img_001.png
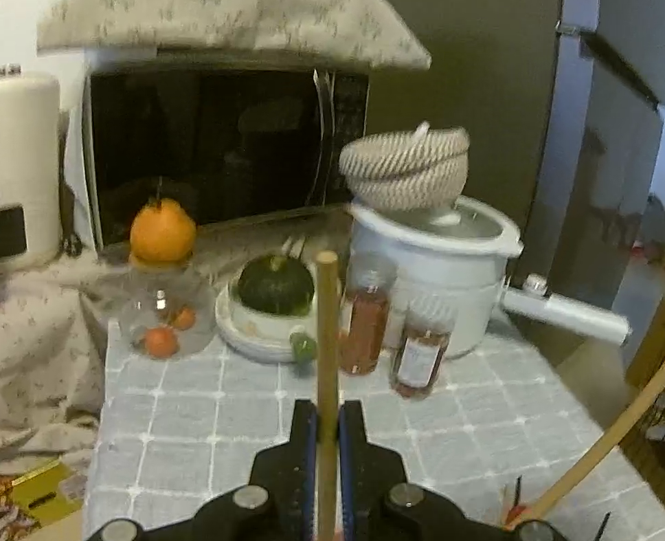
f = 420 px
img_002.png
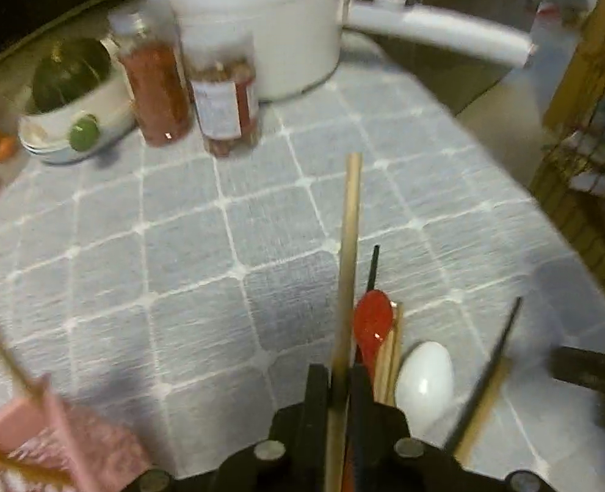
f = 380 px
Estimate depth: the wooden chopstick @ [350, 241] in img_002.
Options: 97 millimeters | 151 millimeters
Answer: 151 millimeters
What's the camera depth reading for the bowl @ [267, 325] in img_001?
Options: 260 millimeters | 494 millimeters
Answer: 494 millimeters
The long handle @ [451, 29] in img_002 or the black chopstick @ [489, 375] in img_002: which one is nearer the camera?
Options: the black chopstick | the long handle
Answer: the black chopstick
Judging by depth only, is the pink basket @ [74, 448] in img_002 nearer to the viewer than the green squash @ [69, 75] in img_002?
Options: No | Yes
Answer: Yes
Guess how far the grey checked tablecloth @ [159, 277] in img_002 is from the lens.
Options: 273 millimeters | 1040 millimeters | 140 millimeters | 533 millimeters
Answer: 273 millimeters
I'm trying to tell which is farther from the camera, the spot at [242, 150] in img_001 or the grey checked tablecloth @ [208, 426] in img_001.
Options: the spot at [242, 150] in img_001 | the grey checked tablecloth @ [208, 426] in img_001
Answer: the spot at [242, 150] in img_001
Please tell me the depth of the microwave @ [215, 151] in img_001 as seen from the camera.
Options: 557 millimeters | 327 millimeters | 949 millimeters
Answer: 557 millimeters
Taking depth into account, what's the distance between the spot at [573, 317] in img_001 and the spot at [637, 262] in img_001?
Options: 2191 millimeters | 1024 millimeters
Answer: 2191 millimeters
